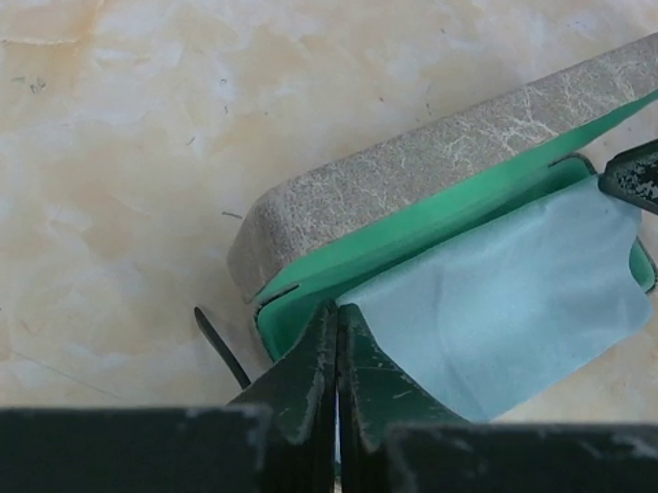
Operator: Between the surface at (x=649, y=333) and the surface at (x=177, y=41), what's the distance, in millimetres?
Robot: 231 millimetres
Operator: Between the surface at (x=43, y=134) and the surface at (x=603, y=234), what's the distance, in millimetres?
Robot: 207 millimetres
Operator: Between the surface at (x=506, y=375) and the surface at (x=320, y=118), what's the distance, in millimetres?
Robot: 122 millimetres
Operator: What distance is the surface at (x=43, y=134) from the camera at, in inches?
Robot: 7.3 inches
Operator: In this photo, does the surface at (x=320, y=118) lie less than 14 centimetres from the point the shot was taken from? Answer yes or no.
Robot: no
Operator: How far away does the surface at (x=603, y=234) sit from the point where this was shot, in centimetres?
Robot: 20.1 centimetres
